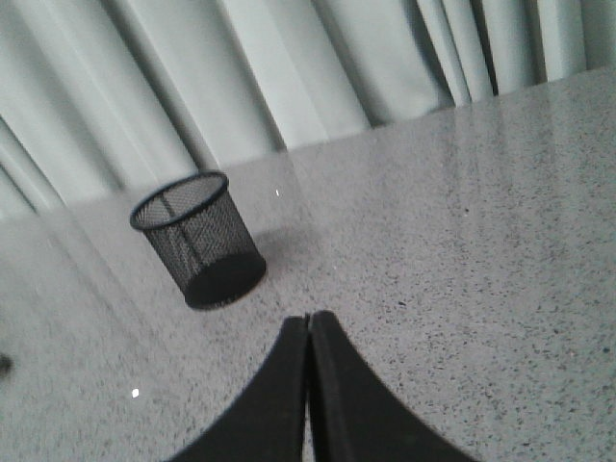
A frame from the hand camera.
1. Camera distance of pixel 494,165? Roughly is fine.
457mm
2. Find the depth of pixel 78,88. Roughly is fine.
743mm
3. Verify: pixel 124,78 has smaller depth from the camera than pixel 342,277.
no
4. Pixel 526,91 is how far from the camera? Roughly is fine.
566mm
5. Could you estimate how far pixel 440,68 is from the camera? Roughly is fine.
626mm
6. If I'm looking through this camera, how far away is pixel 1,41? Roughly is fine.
689mm
